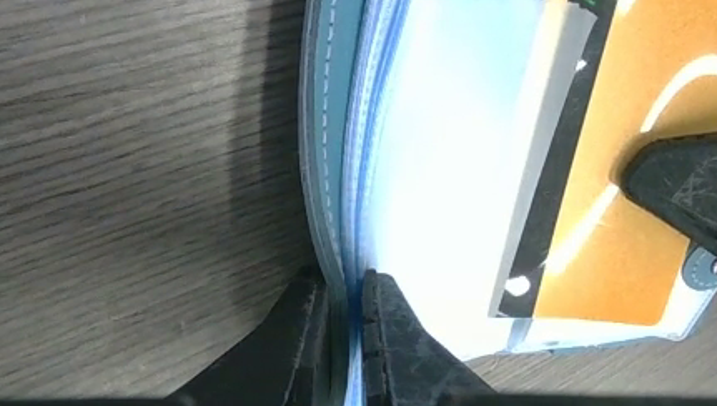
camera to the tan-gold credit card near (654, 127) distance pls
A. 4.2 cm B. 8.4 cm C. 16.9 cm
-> C. 16.9 cm
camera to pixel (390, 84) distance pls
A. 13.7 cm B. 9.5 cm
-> A. 13.7 cm
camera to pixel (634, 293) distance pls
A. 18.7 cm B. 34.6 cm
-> A. 18.7 cm
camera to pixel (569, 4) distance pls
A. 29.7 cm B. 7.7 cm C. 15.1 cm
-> C. 15.1 cm
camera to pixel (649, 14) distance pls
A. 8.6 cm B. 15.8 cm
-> B. 15.8 cm
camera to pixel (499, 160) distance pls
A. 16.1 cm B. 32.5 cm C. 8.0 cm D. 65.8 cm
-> A. 16.1 cm
